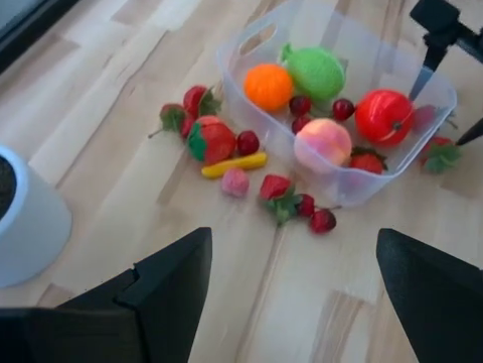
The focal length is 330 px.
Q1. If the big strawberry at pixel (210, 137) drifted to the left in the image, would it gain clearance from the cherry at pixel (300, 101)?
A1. yes

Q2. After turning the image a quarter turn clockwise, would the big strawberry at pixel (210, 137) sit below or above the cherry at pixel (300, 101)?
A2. above

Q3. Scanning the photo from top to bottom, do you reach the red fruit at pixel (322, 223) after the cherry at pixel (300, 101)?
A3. yes

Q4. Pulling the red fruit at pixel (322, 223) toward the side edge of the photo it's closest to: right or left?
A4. right

